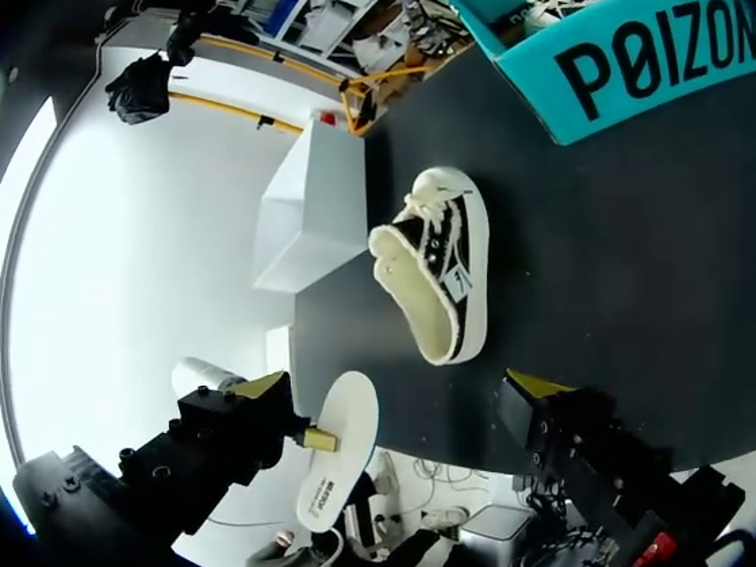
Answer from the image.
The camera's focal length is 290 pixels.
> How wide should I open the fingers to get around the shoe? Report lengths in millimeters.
About 136 mm
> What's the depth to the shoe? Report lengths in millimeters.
About 295 mm
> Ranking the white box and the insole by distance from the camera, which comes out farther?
The white box
